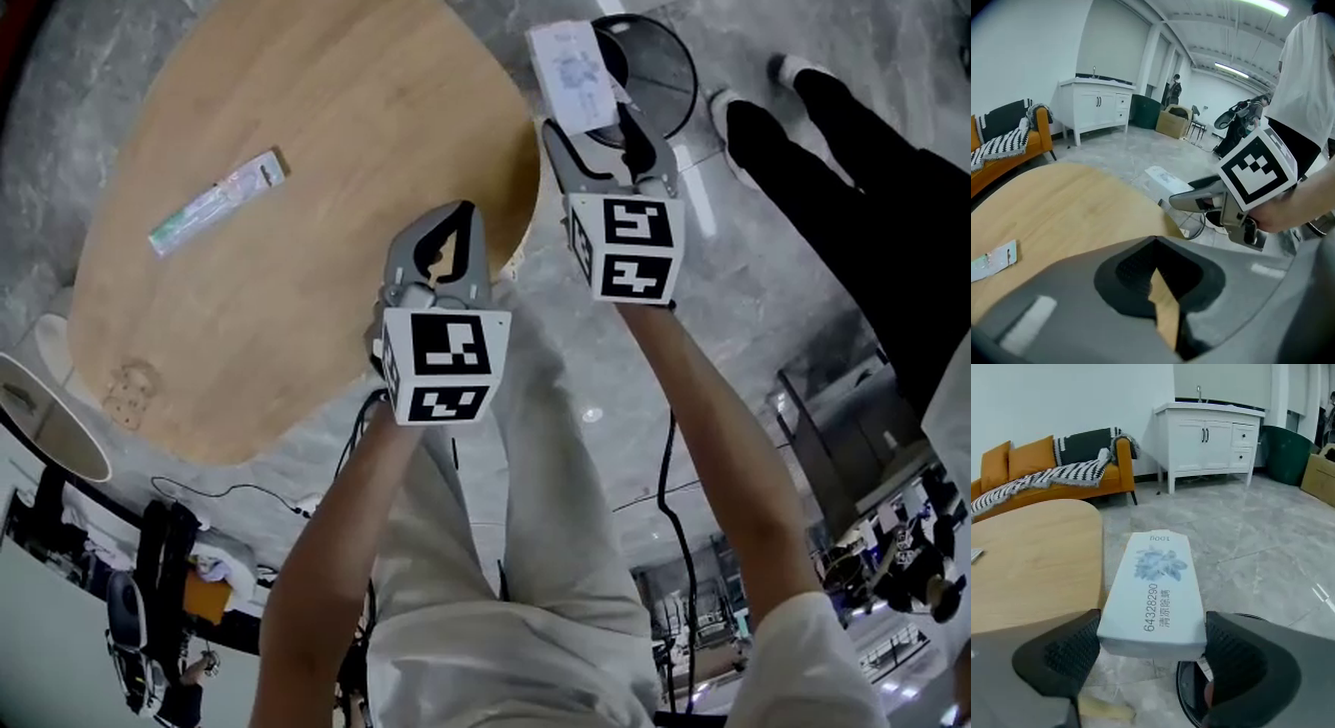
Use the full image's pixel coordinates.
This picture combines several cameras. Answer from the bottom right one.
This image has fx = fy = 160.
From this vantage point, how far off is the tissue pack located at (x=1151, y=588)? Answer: Looking through the camera, the tissue pack located at (x=1151, y=588) is about 104 mm away.
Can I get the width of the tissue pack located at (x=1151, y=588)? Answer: To grasp the tissue pack located at (x=1151, y=588), the gripper must open about 60 mm.
